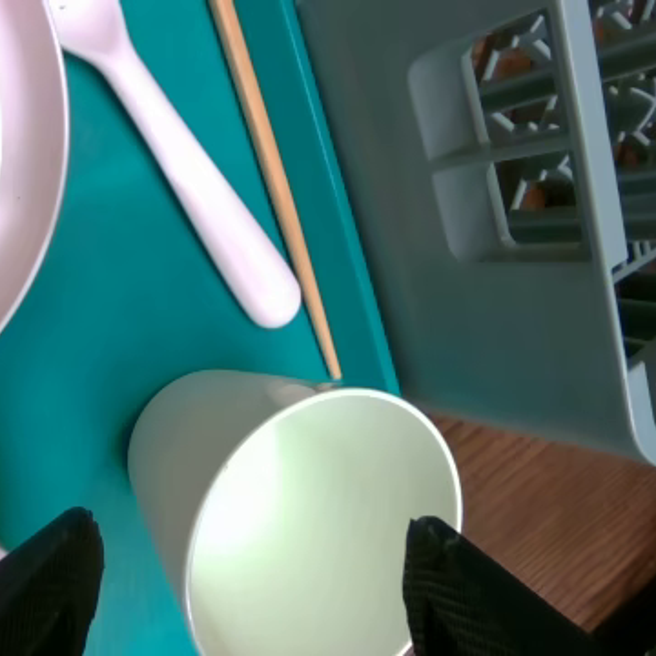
Horizontally, does moving the gripper right lead toward the white cup at pixel [287, 472]?

yes

Is moving the gripper left a move toward the grey dish rack at pixel [587, 157]?

no

In the image, is the white cup at pixel [287, 472] up or down from the grey dish rack at pixel [587, 157]?

down

